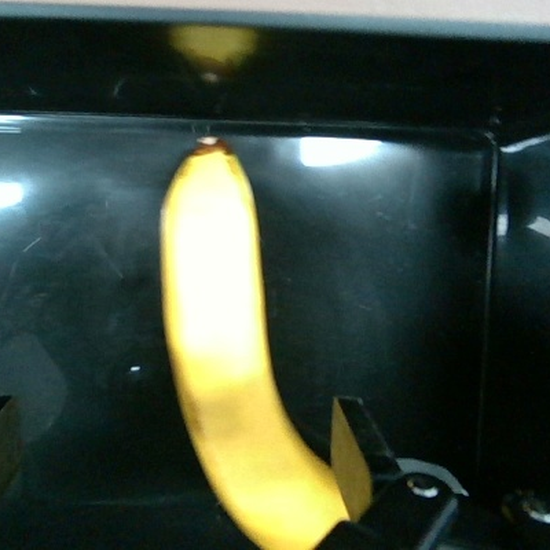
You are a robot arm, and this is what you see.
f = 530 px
### How far must the end effector travel sideways and vertically to aim directly at the banana @ x=212, y=304, in centimeters?
Before approaching the banana @ x=212, y=304, the arm must first move 1.1 centimeters right and 3.2 centimeters up.

### Robot, how far forward along the gripper's pointing direction is the banana @ x=212, y=304 from your fingertips, in centimeters?
In the gripper's forward direction, the gap from the tips to the banana @ x=212, y=304 measures 2.7 centimeters.

